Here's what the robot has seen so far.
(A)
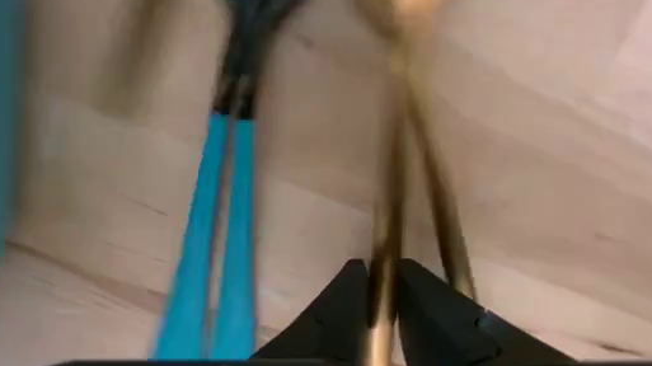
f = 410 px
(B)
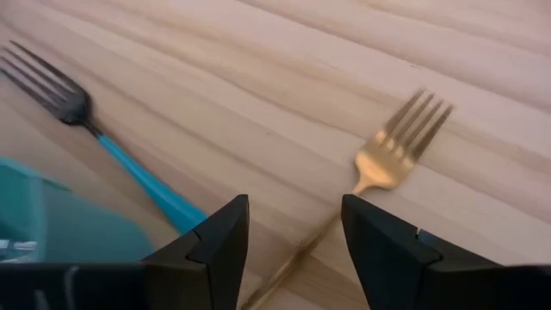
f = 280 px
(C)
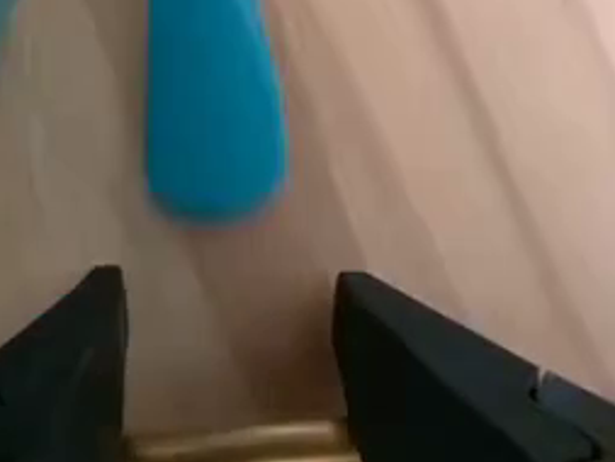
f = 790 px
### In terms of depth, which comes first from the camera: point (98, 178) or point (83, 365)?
Closer: point (83, 365)

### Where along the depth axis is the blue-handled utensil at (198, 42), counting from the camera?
Close to 0.106 metres.

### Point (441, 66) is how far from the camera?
I'd estimate 0.115 metres.

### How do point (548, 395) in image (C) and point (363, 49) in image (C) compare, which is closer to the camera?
That's point (548, 395) in image (C).

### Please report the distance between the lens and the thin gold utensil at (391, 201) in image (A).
About 0.106 metres from the camera.

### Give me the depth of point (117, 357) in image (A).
Looks like 0.129 metres.

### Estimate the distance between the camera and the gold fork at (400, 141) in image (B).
0.142 metres, roughly.

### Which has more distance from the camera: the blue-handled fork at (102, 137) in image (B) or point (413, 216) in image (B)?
The blue-handled fork at (102, 137) in image (B) is further.

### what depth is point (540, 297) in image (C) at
I'd estimate 0.114 metres.

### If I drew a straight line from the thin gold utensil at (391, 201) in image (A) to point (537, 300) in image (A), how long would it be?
Estimated: 0.050 metres.

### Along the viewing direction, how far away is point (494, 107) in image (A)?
0.098 metres or so.

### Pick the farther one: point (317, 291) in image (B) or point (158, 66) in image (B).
That's point (158, 66) in image (B).

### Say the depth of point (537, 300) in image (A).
I'd say 0.109 metres.

